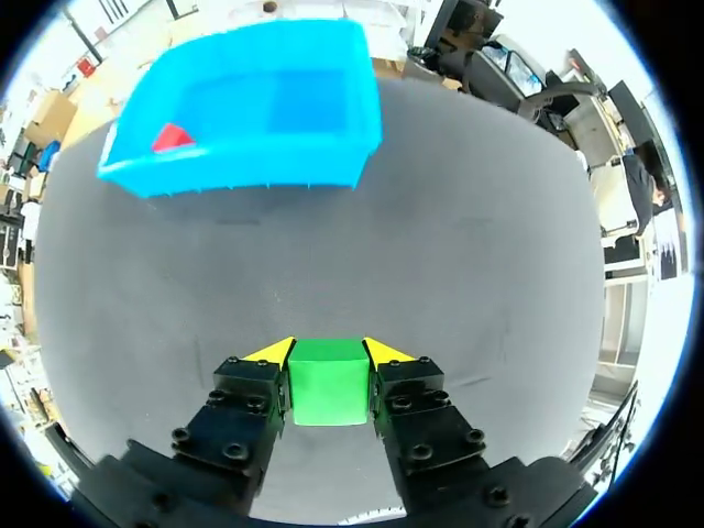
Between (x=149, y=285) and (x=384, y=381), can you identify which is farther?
(x=149, y=285)

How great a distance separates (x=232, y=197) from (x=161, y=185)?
6.9 centimetres

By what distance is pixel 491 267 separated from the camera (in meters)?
0.187

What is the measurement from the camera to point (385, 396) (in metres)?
0.071

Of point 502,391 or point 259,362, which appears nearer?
point 259,362

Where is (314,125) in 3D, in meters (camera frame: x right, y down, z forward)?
(-0.023, -0.119, 0.188)

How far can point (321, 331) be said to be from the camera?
17.1 centimetres

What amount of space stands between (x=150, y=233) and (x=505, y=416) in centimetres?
42.7

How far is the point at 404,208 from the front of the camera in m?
0.187

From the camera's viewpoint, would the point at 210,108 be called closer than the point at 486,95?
Yes

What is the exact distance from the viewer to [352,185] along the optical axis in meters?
0.183

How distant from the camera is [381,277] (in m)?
0.179

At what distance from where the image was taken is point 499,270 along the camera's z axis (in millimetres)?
187

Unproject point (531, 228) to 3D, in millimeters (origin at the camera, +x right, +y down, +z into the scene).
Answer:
(220, -33, 197)

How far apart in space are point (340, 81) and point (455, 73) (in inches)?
36.48

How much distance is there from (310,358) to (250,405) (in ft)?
0.113

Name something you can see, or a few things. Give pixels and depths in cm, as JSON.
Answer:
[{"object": "green cube", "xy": [328, 382], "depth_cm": 8.8}, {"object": "dark counter", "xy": [462, 253], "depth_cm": 18.6}, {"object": "blue plastic box", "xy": [237, 171], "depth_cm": 14.6}, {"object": "red cube", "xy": [171, 138], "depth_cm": 14.8}]

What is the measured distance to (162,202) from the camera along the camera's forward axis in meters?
0.171
